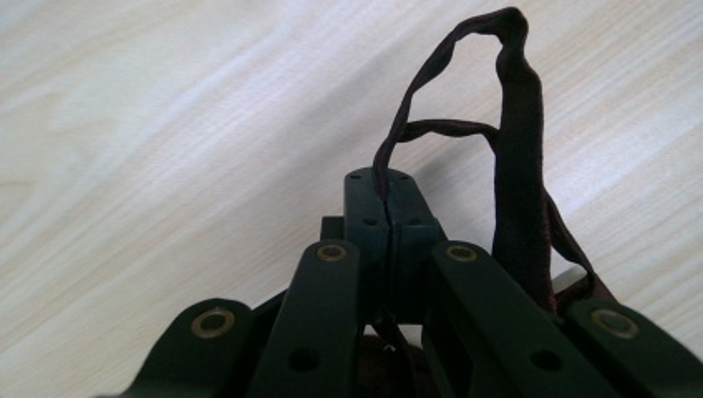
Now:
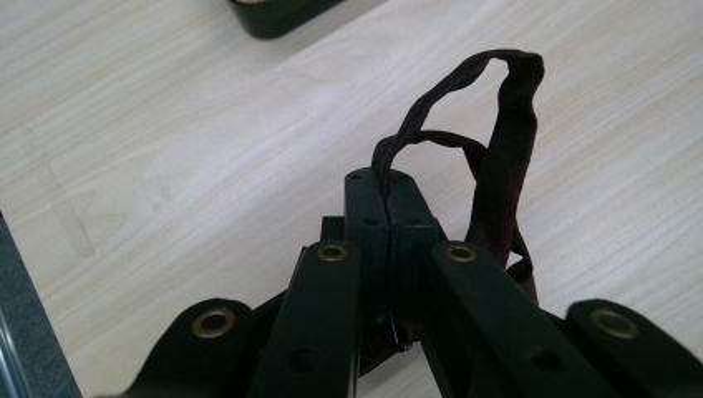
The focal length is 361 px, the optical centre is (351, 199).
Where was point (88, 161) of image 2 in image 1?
out of view
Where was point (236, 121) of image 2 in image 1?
[171, 43]
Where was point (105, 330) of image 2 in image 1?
[25, 335]
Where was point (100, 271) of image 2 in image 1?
[6, 259]
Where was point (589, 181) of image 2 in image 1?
[658, 115]
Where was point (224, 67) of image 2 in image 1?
out of view
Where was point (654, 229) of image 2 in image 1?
out of view
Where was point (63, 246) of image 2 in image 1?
out of view
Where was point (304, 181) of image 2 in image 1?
[273, 127]
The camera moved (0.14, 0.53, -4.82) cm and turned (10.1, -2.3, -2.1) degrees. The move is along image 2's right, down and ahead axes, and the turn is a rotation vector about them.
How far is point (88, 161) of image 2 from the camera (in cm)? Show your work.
Same point in image 1: out of view, so can't triangulate
Depth by eye ≈ 19.9 cm
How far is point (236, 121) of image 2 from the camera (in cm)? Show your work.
Same point in image 1: (171, 43)
Lens distortion: small
With the camera's turn undone = (171, 43) rotated by (-10.1, 2.3, 2.1) degrees = (203, 110)
Disparity in x = 203 - 236 = -33 px
Pixels from centre = 203 - 351 = -148 px
Depth = (focal length · move right - pixels from centre · move ahead) / disparity = (361 · 0.14 - (-148) · (-4.82)) / (-33) = (50.54 - 713.36) / (-33) = -662.82 / (-33) = 20.1 cm
